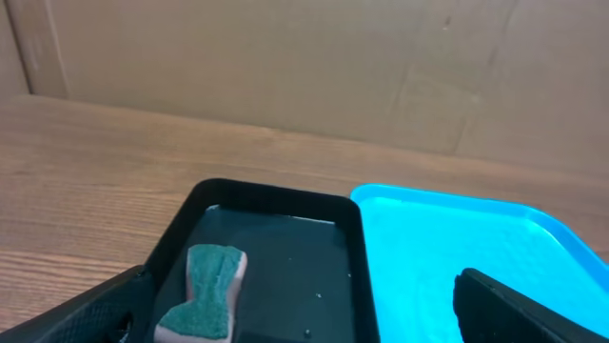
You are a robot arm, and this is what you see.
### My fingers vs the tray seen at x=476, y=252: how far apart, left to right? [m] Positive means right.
+0.208

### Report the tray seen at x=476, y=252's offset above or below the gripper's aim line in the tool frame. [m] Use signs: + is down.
+0.179

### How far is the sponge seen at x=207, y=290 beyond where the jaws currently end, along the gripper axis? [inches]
4.4

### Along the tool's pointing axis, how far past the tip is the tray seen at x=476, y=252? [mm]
223

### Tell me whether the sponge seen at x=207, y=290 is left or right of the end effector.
left

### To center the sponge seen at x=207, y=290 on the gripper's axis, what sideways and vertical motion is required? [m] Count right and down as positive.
-0.079, +0.125

